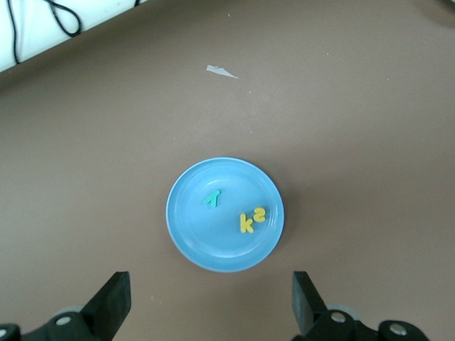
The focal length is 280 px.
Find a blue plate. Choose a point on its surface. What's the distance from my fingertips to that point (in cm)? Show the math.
Where the fingertips would meet: pixel (212, 277), depth ≈ 16.4 cm
Blue plate: pixel (202, 218), depth ≈ 48.2 cm
Forward = object depth - fingertip depth = 48.2 - 16.4 = 31.8 cm
Right of the fingertips ≈ -3.6 cm
Down from the fingertips ≈ 1.6 cm
Total distance = √(forward² + right² + down²) = √(31.8² + (-3.6)² + 1.6²) = 32.0 cm
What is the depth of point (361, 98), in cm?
44.0
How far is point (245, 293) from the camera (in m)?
0.502
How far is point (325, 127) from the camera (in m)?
0.450
